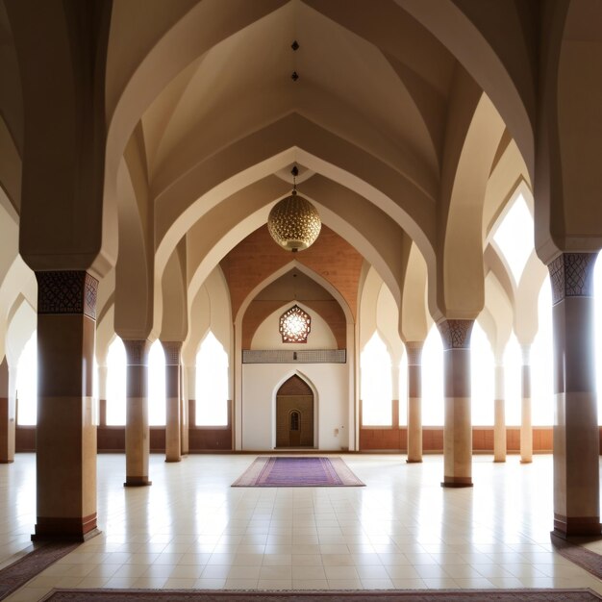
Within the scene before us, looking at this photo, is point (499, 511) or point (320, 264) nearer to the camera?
point (499, 511)

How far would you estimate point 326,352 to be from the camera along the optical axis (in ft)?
54.4

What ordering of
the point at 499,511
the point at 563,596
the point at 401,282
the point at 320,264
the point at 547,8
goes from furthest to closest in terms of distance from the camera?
the point at 320,264 > the point at 401,282 > the point at 499,511 > the point at 547,8 > the point at 563,596

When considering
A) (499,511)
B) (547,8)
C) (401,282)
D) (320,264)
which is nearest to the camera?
(547,8)

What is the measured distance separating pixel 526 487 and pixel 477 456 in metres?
5.80

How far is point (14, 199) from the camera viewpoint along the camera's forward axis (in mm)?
8414

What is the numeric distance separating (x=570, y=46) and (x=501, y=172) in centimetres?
384

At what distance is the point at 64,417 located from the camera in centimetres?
548

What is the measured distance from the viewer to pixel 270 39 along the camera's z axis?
8.01 meters

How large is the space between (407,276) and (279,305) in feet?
18.4

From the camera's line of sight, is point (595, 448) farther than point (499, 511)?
No

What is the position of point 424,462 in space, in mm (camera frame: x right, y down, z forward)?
(2276, 2967, 13219)

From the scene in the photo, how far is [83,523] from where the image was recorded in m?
5.43

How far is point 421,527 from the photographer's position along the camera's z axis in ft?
19.7

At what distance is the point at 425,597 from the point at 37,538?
308cm

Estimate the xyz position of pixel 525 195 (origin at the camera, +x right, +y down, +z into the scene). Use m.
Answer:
(3.36, -1.58, 10.73)

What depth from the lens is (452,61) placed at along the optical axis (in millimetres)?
7449

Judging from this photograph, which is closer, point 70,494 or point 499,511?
point 70,494

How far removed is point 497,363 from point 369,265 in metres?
3.53

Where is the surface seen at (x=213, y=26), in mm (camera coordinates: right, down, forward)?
(-757, -2390, 6246)

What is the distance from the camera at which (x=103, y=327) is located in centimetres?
1611

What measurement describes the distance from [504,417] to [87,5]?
10.3m

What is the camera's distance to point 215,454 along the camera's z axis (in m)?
15.7
